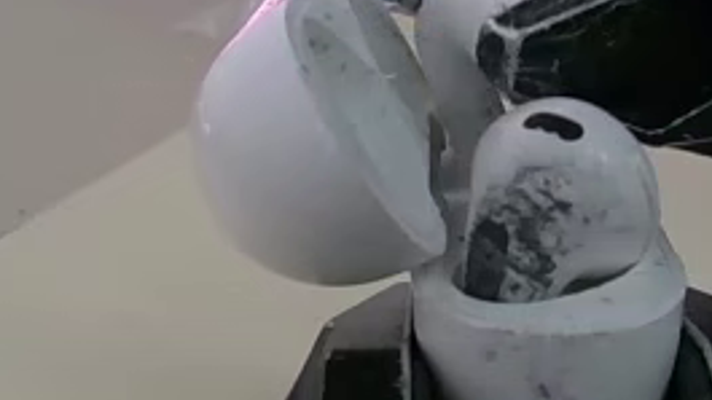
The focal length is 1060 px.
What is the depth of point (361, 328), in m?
0.082
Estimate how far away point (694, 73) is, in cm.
8.9
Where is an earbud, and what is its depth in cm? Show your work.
Position in the image: (565, 186)
Opposite edges: (560, 100), (560, 296)
Size in pixels = 296 - 100 = 196 px
Physical size ≈ 1.4 cm
Depth = focal length × physical size / size in pixels = 1060 × 1.4 / 196 = 7.6 cm
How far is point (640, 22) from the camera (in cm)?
8.4
